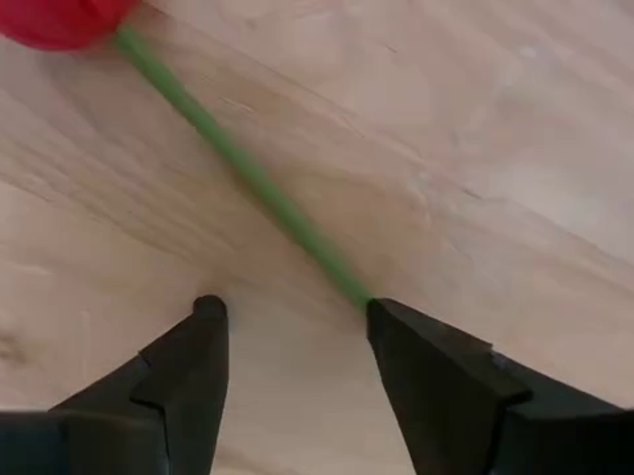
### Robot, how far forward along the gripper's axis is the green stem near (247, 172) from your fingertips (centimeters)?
Roughly 1.0 cm ahead of the tips.

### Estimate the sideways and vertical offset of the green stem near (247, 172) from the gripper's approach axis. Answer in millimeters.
Go 14 mm to the left and 35 mm up.

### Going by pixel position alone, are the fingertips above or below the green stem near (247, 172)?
The fingertips appear below the green stem near (247, 172) in the picture.

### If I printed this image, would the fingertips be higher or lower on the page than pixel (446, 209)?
The fingertips are lower in the image.

